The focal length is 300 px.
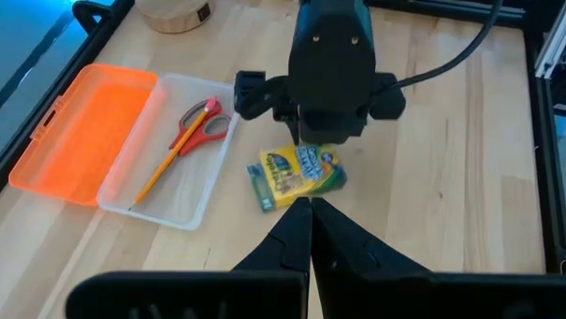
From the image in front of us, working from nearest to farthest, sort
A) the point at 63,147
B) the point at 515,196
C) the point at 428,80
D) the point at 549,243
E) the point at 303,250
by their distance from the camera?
the point at 303,250 → the point at 549,243 → the point at 515,196 → the point at 63,147 → the point at 428,80

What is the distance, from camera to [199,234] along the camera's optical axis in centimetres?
38.5

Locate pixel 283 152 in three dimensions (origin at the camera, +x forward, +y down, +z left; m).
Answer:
(0.427, -0.010, -0.001)

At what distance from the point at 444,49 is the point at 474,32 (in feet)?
0.242

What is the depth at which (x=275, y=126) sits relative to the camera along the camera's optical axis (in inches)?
17.92

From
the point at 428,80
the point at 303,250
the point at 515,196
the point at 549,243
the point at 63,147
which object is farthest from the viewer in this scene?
the point at 428,80

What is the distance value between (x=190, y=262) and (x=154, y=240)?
56 mm

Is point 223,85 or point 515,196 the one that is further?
point 223,85

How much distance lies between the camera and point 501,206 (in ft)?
1.291

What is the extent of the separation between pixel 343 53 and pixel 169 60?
407 millimetres

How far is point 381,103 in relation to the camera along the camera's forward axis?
0.328 m

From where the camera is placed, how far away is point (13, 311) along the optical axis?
13.70 inches

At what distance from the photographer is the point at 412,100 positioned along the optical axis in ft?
1.547

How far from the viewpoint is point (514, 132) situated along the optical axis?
0.444 meters

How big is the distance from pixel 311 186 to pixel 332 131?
0.133 metres

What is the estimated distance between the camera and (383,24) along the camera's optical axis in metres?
0.549

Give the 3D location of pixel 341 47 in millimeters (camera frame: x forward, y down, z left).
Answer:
(202, -75, -38)

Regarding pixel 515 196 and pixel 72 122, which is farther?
pixel 72 122

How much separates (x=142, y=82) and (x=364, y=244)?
19.90 inches

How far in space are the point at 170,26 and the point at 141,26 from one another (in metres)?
0.069

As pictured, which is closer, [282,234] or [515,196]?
[282,234]

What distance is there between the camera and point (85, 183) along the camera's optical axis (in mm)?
417

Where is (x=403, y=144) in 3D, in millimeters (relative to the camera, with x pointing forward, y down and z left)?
(437, -21, -174)
